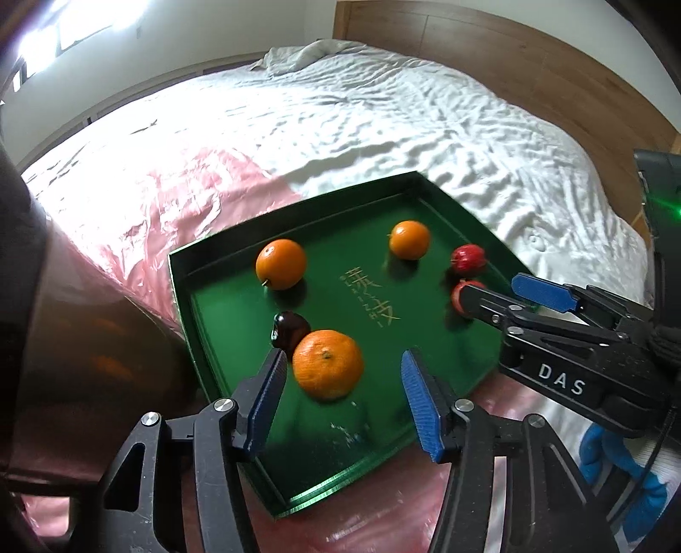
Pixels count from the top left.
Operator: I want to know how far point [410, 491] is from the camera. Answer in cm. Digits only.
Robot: 12.4
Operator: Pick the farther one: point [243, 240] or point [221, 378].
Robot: point [243, 240]
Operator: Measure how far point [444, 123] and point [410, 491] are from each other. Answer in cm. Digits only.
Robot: 68.5
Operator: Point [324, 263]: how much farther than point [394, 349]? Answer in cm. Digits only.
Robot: 4.2
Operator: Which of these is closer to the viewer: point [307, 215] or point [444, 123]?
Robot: point [307, 215]
